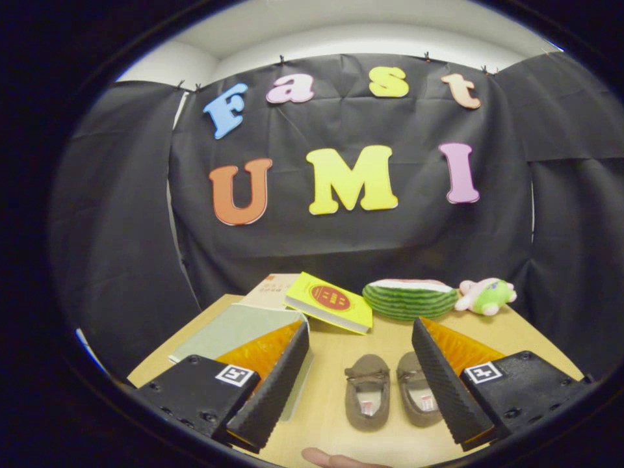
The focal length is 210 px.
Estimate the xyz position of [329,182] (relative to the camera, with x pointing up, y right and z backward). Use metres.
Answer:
(0.238, 0.064, -0.831)

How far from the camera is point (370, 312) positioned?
59.1 cm

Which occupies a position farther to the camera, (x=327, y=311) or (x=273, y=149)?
(x=273, y=149)

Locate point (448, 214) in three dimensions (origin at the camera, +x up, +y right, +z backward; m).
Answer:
(0.094, 0.552, -0.721)

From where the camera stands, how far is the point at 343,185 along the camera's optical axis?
81.9cm

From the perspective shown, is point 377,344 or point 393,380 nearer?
point 393,380

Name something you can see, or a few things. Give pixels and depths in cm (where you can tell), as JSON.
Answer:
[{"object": "flat pale green storage box", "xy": [236, 330]}, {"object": "yellow book", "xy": [329, 302], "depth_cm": 57.9}, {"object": "tan book", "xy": [270, 290], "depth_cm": 66.1}, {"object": "watermelon-slice plush", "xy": [410, 299], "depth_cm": 50.3}]

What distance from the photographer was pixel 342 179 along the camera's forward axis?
32.20 inches

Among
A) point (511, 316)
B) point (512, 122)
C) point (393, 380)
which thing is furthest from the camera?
point (512, 122)

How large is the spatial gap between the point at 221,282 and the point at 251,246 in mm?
316

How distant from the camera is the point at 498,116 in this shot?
0.555 metres

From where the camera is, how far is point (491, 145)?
616 mm

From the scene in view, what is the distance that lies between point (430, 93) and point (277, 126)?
2.524 feet

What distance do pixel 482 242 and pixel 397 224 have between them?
418 millimetres

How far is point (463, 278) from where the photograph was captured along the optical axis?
2.400 ft

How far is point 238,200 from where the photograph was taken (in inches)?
36.42

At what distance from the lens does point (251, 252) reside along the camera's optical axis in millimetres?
931

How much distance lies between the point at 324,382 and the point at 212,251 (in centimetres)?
86.3
